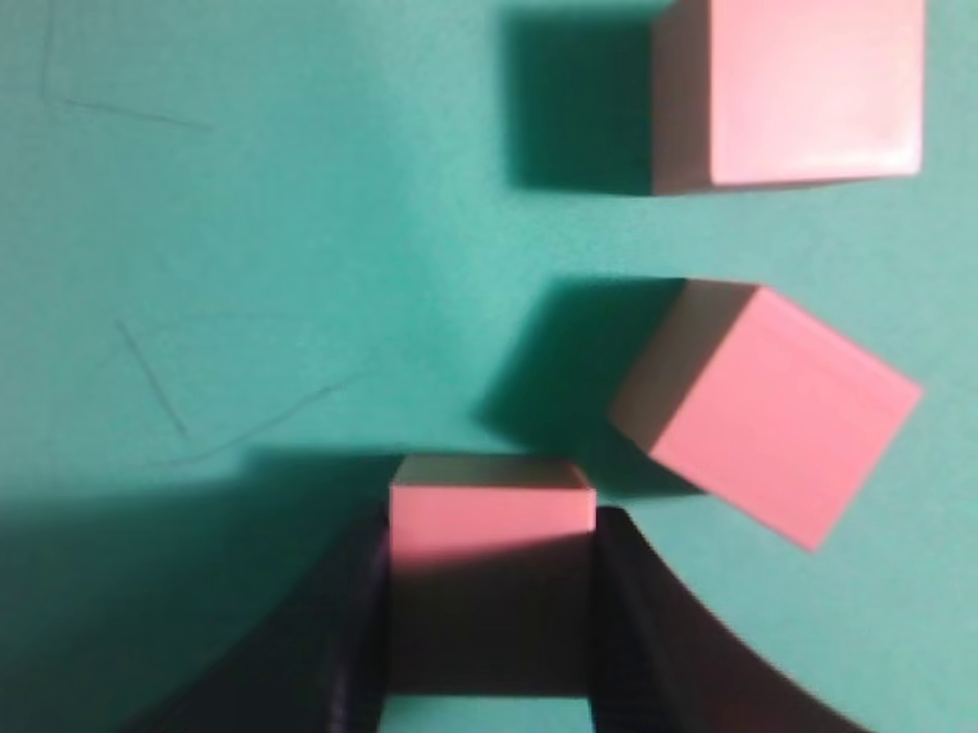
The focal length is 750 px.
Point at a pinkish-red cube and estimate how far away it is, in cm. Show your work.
Pixel: (491, 530)
Endpoints: (391, 574), (589, 574)
Span in the image = 589 - 391 = 198 px
Real span: about 2.8 cm
Distance from the camera = focal length * real span / span in the image = 750 * 2.8 / 198 = 10.6 cm
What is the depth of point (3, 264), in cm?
12.7
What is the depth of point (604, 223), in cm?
13.3
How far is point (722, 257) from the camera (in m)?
0.136
